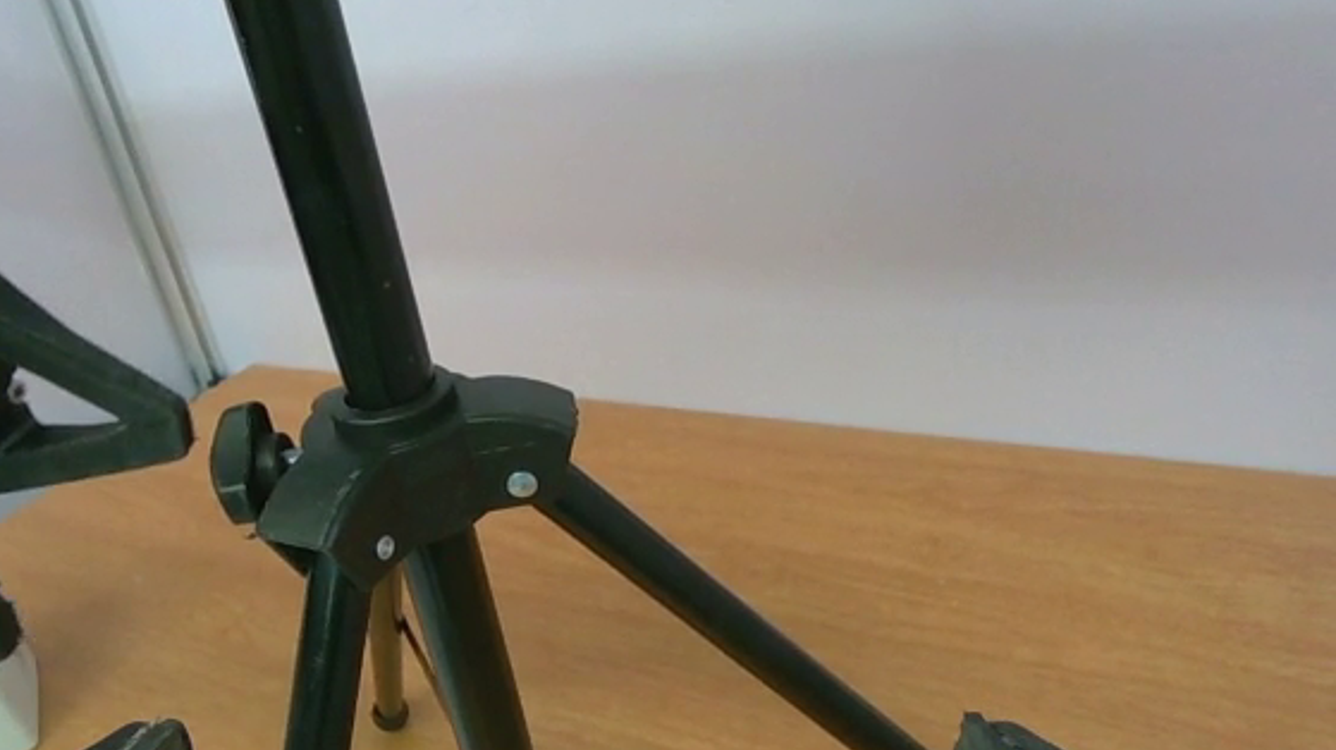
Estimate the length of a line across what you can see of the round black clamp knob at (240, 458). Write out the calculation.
Actual size ≈ 1.5 cm
Endpoints: (213, 443), (275, 479)
Size in the image = sqrt((275 - 213)^2 + (479 - 443)^2) = 72 px
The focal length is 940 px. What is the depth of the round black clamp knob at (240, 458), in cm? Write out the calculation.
Depth = focal length * actual size / size in the image = 940 * 1.5 / 72 = 19.6 cm
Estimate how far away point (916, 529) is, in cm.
55.8
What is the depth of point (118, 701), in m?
0.542
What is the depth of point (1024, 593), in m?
0.495
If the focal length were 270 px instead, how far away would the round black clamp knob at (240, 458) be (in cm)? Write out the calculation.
Depth = focal length * actual size / size in the image = 270 * 1.5 / 72 = 5.6 cm
